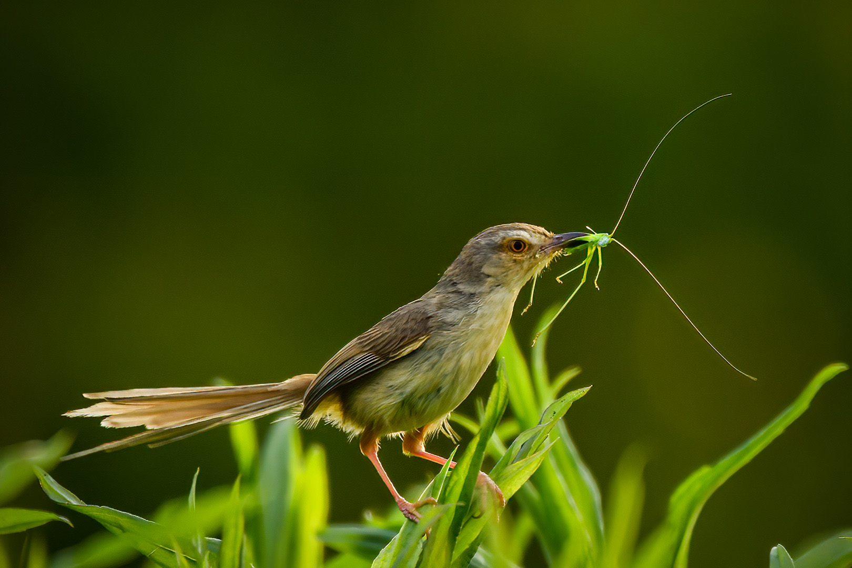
the green insect at (608, 239) z-depth - 25 cm.
depth to the small brown bird at (371, 364) - 27 cm.
camera range to the point at (402, 421) - 27 cm.
